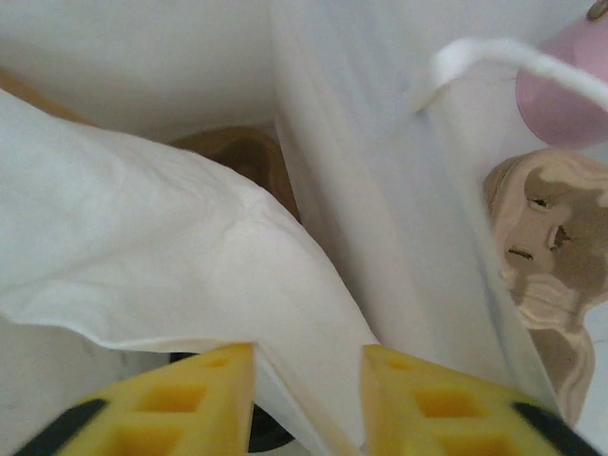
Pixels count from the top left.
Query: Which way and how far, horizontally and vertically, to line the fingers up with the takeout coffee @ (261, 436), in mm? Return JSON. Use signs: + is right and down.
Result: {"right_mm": -22, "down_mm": 102}
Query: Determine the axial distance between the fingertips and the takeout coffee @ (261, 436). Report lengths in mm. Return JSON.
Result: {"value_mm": 49}
